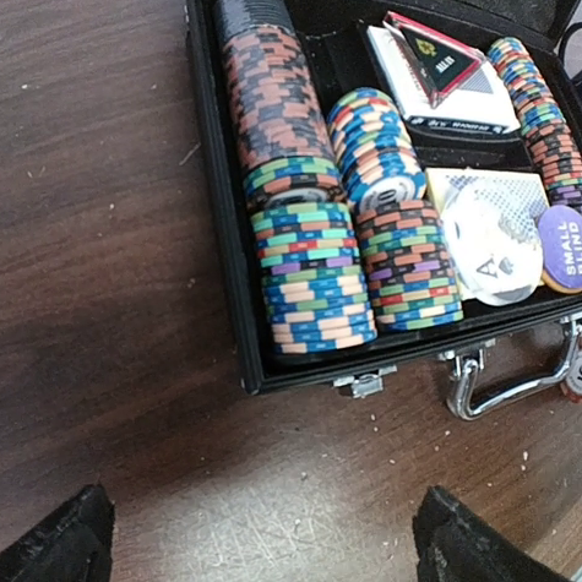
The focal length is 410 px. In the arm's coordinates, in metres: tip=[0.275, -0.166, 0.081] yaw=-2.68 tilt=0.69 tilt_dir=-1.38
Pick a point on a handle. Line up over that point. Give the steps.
Handle: pixel (467, 407)
Spot straight below the gripper: (226, 467)
Offset right in the picture ≈ 0.110 m
Offset up in the picture ≈ 0.022 m
Picture right, in the arm's axes = (cos(yaw), sin(yaw)) = (cos(-2.68), sin(-2.68)) = (-0.895, -0.445)
Picture up, in the arm's axes = (-sin(yaw), cos(yaw)) = (0.445, -0.895)
Move = offset right × picture right + offset up × picture up = 0.110 × (-0.895, -0.445) + 0.022 × (0.445, -0.895) = (-0.089, -0.069) m
New position = tip + move = (0.275, -0.166) + (-0.089, -0.069) = (0.186, -0.235) m
Length of the move = √((-0.089)² + (-0.069)²) = 0.113 m
Lined up before moving (within 0.02 m)? 0.113 ≥ 0.02, so no
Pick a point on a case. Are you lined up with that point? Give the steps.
Case: pixel (326, 18)
Spot straight below the gripper: (226, 467)
Offset right in the picture ≈ 0.044 m
Offset up in the picture ≈ 0.233 m
Picture right, in the arm's axes = (cos(yaw), sin(yaw)) = (cos(-2.68), sin(-2.68)) = (-0.895, -0.445)
Picture up, in the arm's axes = (-sin(yaw), cos(yaw)) = (0.445, -0.895)
Move = offset right × picture right + offset up × picture up = 0.044 × (-0.895, -0.445) + 0.233 × (0.445, -0.895) = (0.064, -0.228) m
New position = tip + move = (0.275, -0.166) + (0.064, -0.228) = (0.339, -0.394) m
Length of the move = √(0.064² + (-0.228)²) = 0.237 m
Lined up (within 0.02 m)? 0.237 ≥ 0.02, so no
